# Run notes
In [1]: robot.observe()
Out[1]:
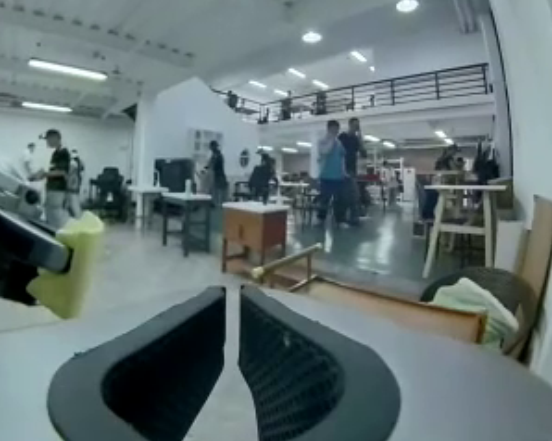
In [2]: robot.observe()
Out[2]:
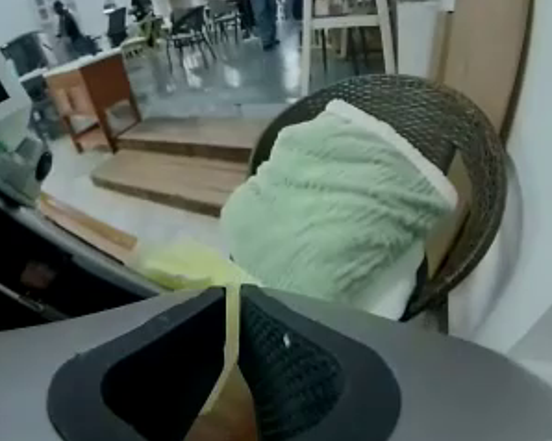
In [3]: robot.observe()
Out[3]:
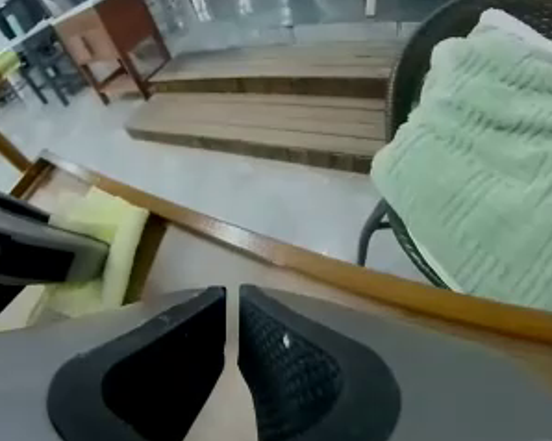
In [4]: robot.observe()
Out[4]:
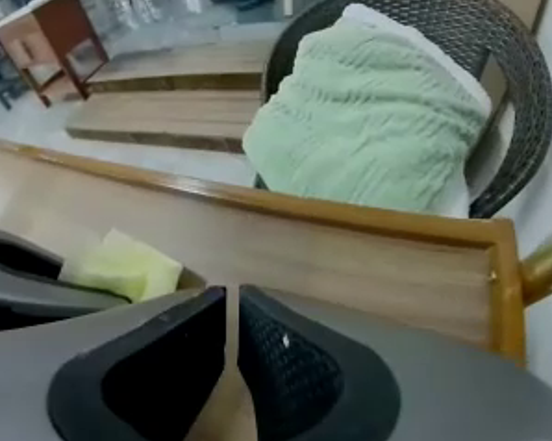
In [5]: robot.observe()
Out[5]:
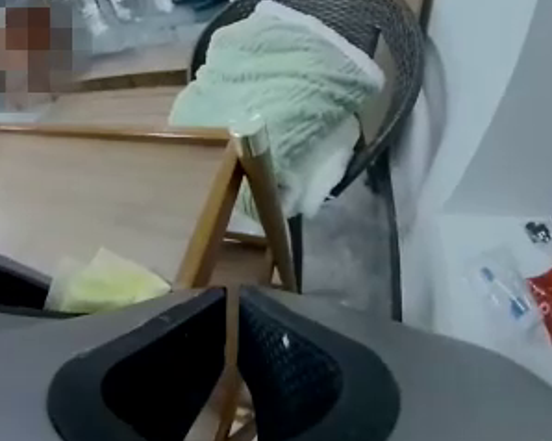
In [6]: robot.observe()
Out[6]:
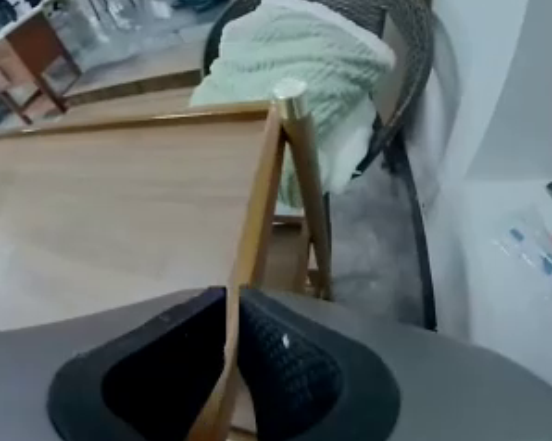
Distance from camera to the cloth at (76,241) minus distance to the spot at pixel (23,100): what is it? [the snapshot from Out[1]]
approximately -3.36 m
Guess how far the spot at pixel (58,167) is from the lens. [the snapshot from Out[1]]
approximately 2.94 m
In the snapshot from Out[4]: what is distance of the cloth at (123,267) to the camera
approximately 0.15 m
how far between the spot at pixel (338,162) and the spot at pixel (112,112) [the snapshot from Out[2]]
approximately 2.02 m
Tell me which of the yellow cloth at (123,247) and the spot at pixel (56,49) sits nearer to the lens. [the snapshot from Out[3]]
the yellow cloth at (123,247)
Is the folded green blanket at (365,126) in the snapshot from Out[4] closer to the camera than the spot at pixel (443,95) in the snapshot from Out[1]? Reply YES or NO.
YES
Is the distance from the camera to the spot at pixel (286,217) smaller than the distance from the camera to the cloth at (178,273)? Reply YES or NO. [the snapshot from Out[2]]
NO
